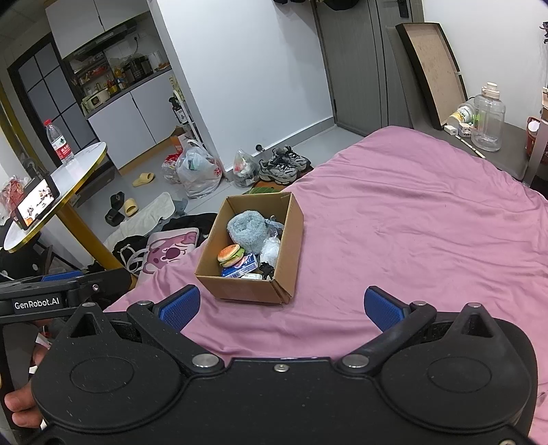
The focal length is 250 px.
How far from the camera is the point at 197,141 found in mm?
1411

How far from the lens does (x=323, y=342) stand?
366mm

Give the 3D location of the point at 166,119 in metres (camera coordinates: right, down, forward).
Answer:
(-1.093, -1.002, 2.102)

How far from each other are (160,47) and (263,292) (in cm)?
275.5

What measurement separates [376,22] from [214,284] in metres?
1.360

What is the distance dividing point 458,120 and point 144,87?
2.341 m

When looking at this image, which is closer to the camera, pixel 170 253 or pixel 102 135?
pixel 170 253

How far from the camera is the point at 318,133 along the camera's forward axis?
1.707 metres

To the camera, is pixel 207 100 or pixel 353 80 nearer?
pixel 207 100

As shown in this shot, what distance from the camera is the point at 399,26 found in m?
0.575

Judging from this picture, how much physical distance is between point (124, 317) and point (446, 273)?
1.464 ft

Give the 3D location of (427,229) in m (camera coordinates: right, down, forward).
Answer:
(0.285, 0.008, 0.444)

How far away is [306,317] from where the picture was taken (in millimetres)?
400

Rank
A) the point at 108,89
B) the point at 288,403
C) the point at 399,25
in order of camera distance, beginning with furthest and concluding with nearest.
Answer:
the point at 108,89, the point at 399,25, the point at 288,403

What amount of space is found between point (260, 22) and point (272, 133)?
71.3 centimetres

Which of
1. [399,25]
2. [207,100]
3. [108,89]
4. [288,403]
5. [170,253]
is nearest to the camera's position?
[288,403]

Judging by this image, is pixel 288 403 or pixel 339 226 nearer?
pixel 288 403

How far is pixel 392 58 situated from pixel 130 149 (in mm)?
2263

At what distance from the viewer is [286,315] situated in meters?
0.412

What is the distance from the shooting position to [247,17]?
1.023 metres

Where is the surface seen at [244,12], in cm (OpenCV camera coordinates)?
(-19.8, -113.6, 99.5)

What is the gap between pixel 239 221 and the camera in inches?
19.98

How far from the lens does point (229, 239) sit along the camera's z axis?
0.528m
